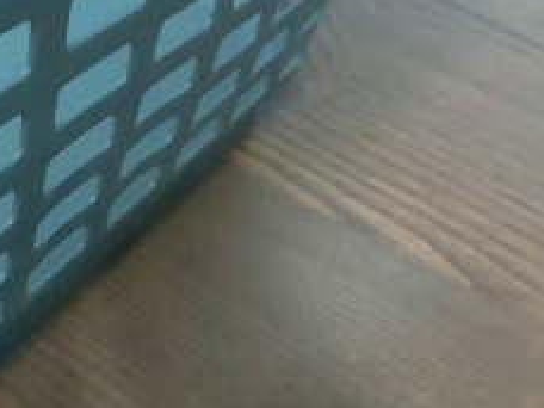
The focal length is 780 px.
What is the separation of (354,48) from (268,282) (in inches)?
6.98

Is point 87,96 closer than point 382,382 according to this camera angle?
Yes

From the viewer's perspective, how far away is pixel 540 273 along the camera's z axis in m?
0.338

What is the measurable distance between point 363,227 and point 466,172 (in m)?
0.071

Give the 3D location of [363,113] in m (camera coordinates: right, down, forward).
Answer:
(0.044, -0.045, 0.389)

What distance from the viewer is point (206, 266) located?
0.298m

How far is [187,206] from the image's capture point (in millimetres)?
317

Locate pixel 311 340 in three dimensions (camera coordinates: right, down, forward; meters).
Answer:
(0.013, 0.049, 0.285)

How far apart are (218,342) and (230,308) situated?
1.6 cm

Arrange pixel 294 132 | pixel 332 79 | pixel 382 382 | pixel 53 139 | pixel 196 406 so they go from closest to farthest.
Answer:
pixel 53 139 < pixel 196 406 < pixel 382 382 < pixel 294 132 < pixel 332 79

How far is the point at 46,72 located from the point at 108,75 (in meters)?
0.038

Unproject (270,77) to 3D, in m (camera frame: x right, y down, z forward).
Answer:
(-0.001, -0.049, 0.300)

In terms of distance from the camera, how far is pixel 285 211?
329 millimetres

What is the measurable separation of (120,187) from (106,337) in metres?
0.065

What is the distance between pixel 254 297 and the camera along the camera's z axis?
0.961ft

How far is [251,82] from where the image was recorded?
279 millimetres

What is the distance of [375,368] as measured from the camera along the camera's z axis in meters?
0.284

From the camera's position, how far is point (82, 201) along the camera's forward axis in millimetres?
216

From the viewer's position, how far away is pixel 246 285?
0.971ft

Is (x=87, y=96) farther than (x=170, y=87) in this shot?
No

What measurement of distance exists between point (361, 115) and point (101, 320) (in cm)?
17.8

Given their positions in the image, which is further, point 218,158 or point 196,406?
point 218,158

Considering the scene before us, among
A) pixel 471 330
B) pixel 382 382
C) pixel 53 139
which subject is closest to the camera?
pixel 53 139
